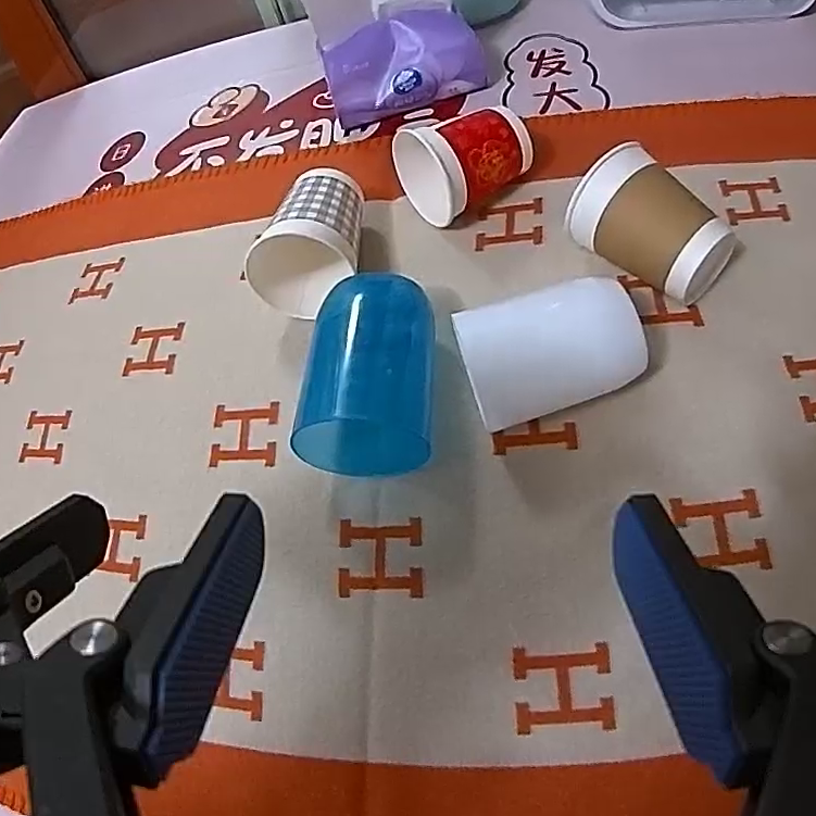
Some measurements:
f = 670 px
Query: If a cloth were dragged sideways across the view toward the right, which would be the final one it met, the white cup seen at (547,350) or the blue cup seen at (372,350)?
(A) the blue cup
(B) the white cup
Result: B
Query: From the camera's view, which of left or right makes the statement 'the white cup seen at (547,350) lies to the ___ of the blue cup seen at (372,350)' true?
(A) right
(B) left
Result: A
